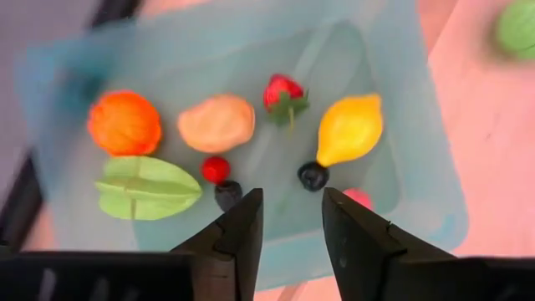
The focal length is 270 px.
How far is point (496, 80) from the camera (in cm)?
21.8
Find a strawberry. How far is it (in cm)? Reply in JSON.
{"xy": [284, 93], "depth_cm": 19.5}
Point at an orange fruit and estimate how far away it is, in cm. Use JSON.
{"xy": [124, 123], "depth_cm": 19.8}
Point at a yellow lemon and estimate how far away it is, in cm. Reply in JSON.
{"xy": [349, 130], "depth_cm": 18.2}
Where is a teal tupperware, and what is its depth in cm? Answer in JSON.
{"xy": [418, 133], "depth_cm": 22.2}
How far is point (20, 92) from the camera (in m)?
0.240
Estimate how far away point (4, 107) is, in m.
0.241
